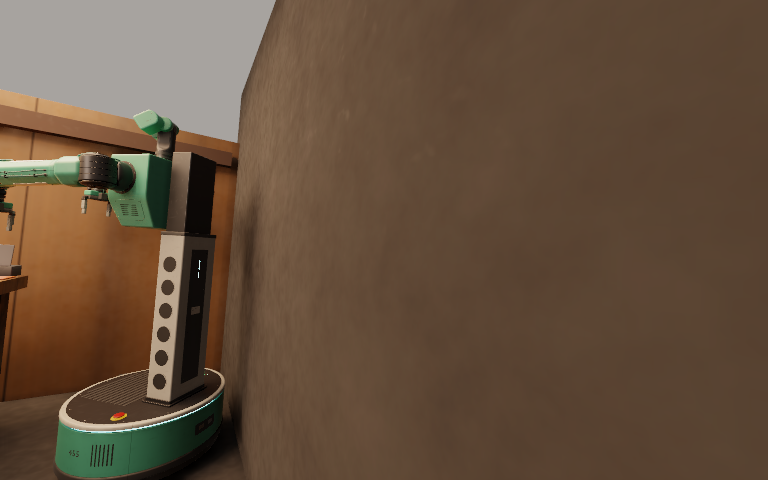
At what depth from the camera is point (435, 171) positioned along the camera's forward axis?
404 mm

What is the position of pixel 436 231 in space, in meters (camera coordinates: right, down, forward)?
(0.068, -0.011, 0.394)

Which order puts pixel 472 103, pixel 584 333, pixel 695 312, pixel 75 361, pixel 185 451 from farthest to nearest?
pixel 75 361
pixel 185 451
pixel 472 103
pixel 584 333
pixel 695 312

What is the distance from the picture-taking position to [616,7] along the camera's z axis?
0.785 ft

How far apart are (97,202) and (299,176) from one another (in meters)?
1.771

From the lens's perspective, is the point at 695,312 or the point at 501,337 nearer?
the point at 695,312

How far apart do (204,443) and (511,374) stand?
152.4 cm

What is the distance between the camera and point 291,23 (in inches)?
46.08

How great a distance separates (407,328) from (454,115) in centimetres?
29.1

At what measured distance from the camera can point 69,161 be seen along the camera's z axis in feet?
3.656

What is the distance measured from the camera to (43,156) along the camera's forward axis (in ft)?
5.710

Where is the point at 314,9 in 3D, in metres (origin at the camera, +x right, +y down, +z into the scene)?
(-0.212, -0.704, 0.928)

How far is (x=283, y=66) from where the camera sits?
48.47 inches

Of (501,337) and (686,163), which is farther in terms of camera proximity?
(501,337)

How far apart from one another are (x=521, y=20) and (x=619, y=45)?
11.4cm

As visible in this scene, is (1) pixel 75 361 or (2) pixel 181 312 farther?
(1) pixel 75 361

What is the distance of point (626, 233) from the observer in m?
0.223

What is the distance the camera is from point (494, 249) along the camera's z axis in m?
0.317

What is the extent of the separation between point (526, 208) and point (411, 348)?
24.1 cm

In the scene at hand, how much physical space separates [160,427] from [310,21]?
1.535 metres

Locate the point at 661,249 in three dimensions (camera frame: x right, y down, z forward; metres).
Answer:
(0.188, 0.006, 0.205)

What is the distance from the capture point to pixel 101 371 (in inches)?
73.85

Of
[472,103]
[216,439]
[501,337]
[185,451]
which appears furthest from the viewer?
[216,439]
